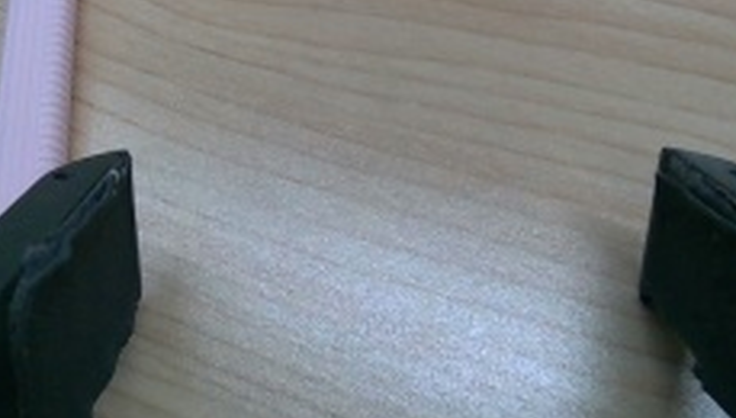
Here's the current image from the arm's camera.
pixel column 213, row 226 distance from lens (mm): 113
3D distance between pixel column 4, row 117 and pixel column 184, row 4 (mm): 39
pixel column 4, row 117 camera range (mm): 118
distance from camera to pixel column 689, row 53 (mm): 128
pixel column 133, row 358 range from camera (mm): 104
range pixel column 689, row 53 to pixel column 133, row 358 (mm): 109
camera depth of pixel column 615, row 326 (mm): 108
depth at pixel column 159, row 294 (mm): 108
